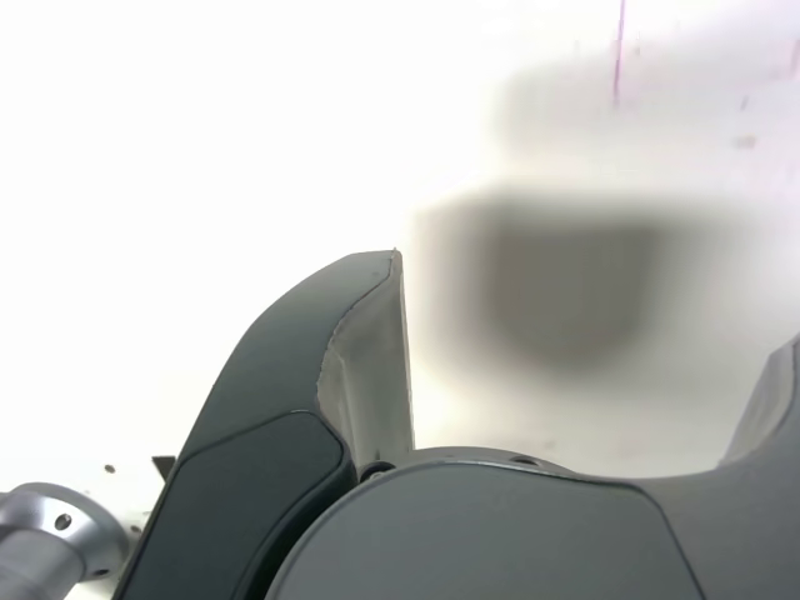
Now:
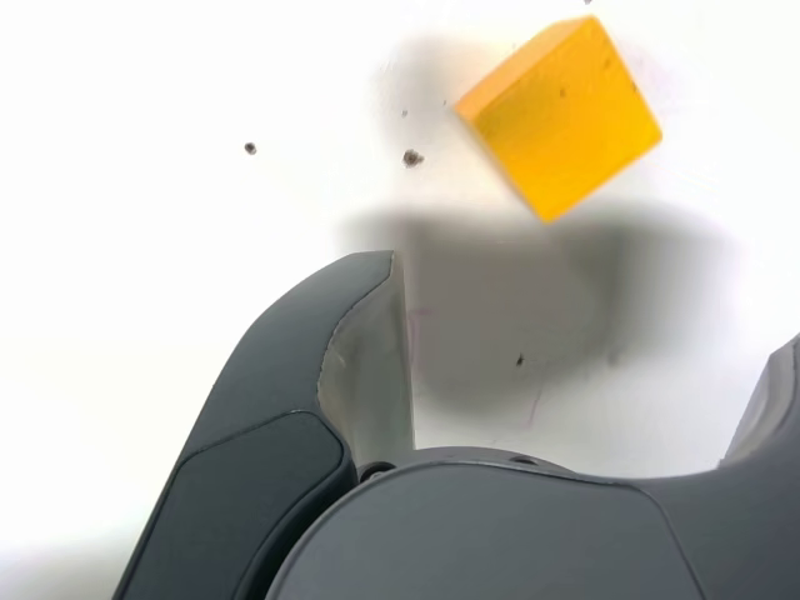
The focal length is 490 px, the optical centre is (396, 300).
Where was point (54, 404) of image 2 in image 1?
[257, 148]
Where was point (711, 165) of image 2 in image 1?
out of view
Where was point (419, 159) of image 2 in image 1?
out of view
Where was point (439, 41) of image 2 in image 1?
out of view
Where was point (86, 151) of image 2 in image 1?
out of view
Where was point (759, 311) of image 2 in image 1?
out of view
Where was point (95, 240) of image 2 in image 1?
out of view
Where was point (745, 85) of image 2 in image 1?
out of view
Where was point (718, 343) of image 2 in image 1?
out of view
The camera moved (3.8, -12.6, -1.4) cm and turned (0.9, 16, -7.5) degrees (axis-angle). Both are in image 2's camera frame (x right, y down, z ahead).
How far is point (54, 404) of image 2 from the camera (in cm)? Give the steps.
Same point in image 1: (257, 148)
Lens distortion: small
With the camera's turn undone = (257, 148) rotated by (-0.9, -16, 7.5) degrees = (118, 110)
Disparity in y = 110 - 404 = -294 px
Pixels from centre = 110 - 300 = -190 px
Depth = (focal length * move down - pixels from centre * move ahead) / disparity = (490 * (-12.6) - (-190) * (-1.4)) / (-294) = (-6174 - 266) / (-294) = -6440 / (-294) = 21.9 cm
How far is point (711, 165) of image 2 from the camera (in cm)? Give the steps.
Same point in image 1: out of view, so can't triangulate
Depth ≈ 17.9 cm
